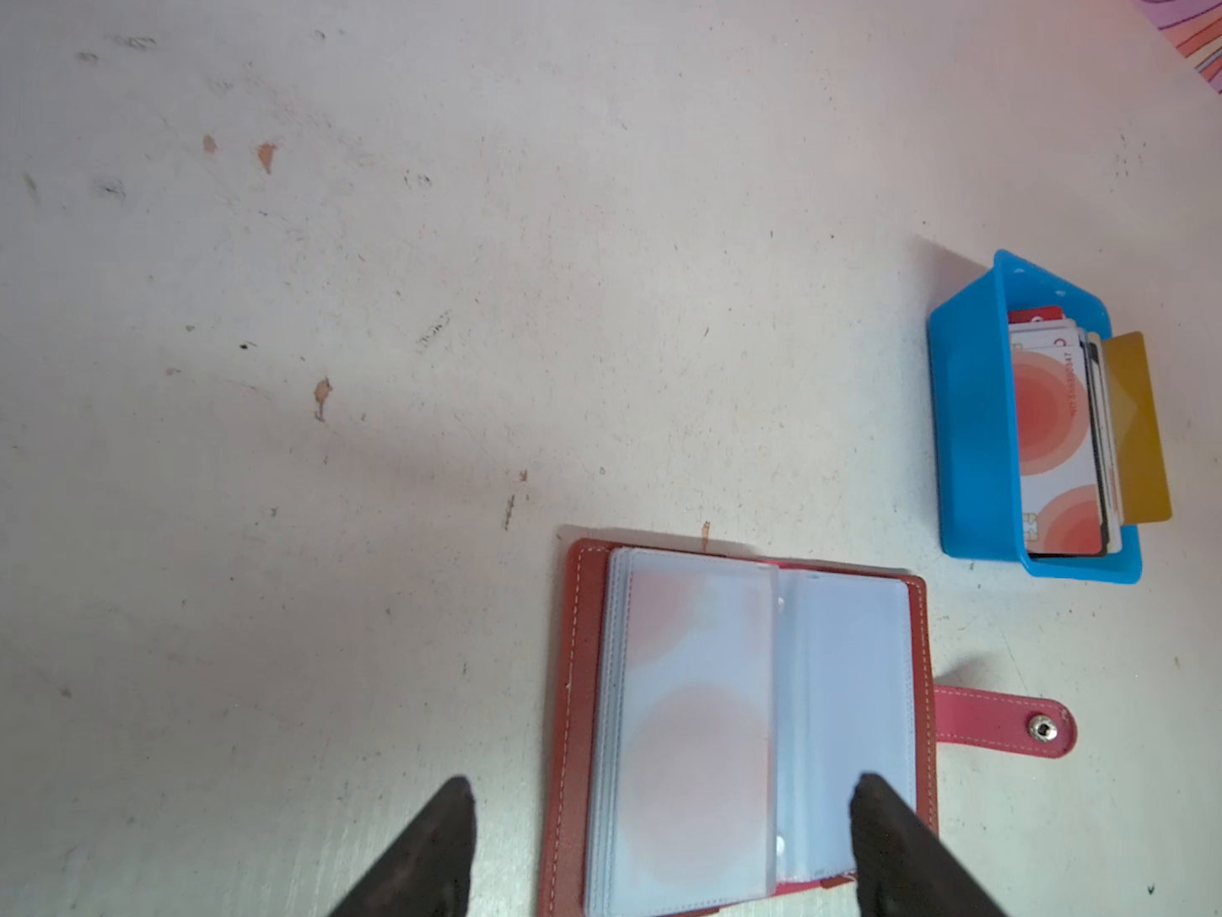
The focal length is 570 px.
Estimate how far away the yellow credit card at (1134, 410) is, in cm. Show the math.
Actual span ~ 8.4 cm
Opposite edges: (1124, 334), (1149, 522)
Apparent span = sqrt((1149 - 1124)**2 + (522 - 334)**2) = 190 px
Depth = focal length * actual span / apparent span = 570 * 8.4 / 190 = 25.2 cm
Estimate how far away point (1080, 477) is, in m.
0.240
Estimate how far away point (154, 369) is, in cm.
13.4
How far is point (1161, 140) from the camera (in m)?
0.468
